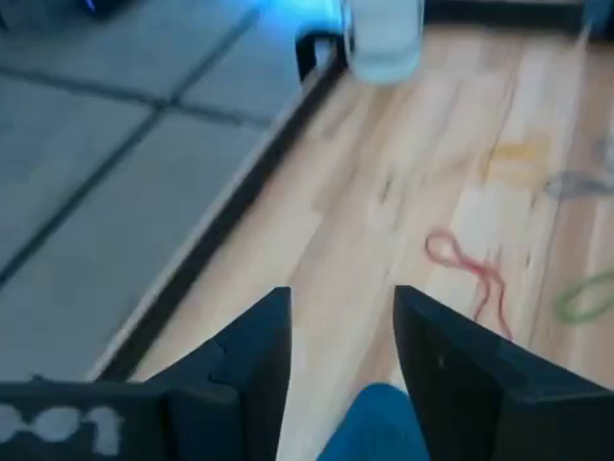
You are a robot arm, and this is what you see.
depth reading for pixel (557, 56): 58.9 centimetres
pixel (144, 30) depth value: 278.9 centimetres
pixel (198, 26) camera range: 268.5 centimetres
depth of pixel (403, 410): 32.3 centimetres
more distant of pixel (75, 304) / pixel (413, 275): Pixel (75, 304)
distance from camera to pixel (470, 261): 42.1 centimetres
